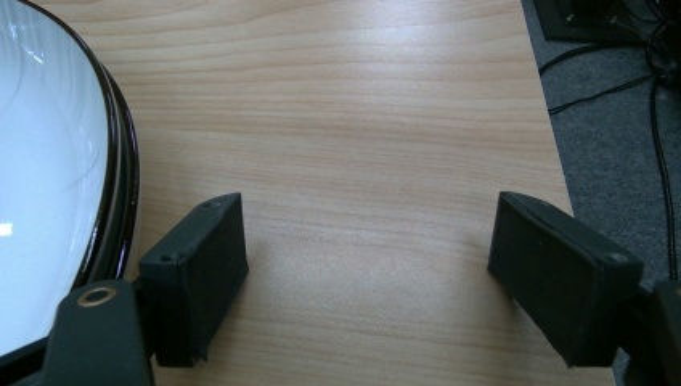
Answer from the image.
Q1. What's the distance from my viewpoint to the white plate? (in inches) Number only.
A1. 4.7

